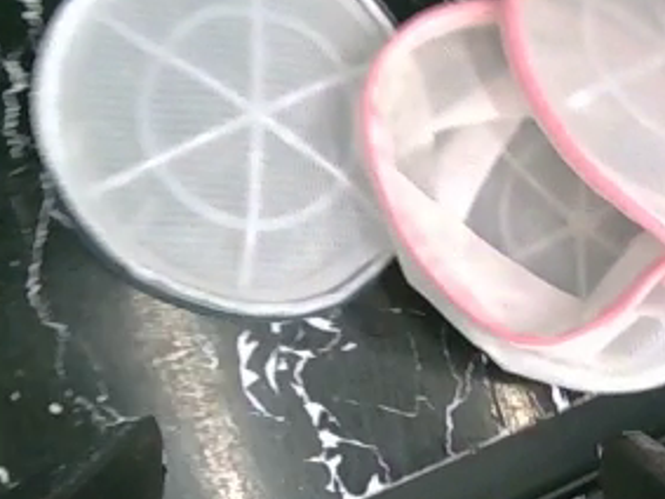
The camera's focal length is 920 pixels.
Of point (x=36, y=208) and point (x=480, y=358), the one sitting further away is point (x=480, y=358).
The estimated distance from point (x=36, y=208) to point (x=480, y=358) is 19.7 cm.
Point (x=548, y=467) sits 42.6 cm from the camera.
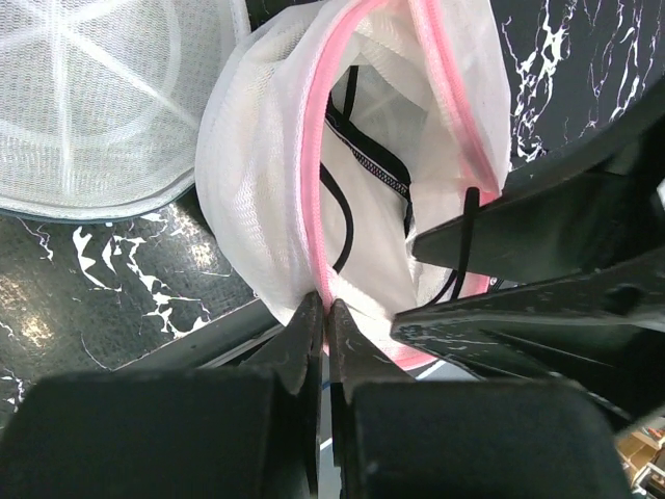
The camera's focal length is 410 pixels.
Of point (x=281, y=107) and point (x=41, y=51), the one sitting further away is point (x=41, y=51).
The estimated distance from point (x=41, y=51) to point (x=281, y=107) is 10.5 cm.
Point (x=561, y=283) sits 11.9 cm from the camera.
